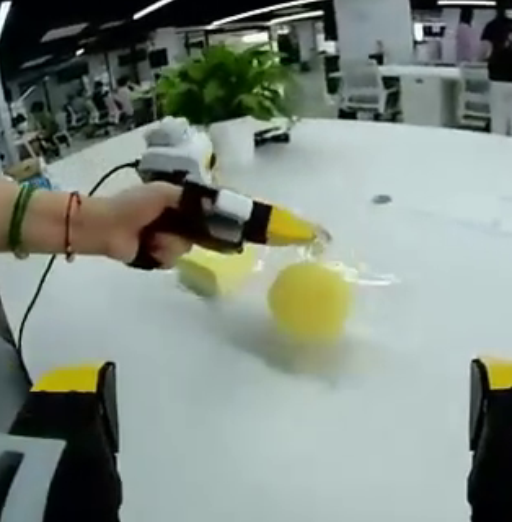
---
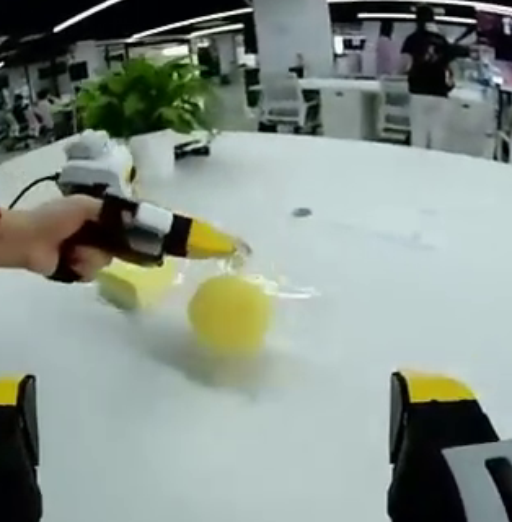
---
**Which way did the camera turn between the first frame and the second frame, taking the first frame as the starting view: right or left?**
Right.

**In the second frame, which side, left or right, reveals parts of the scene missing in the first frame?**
Right.

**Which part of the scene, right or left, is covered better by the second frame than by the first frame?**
Right.

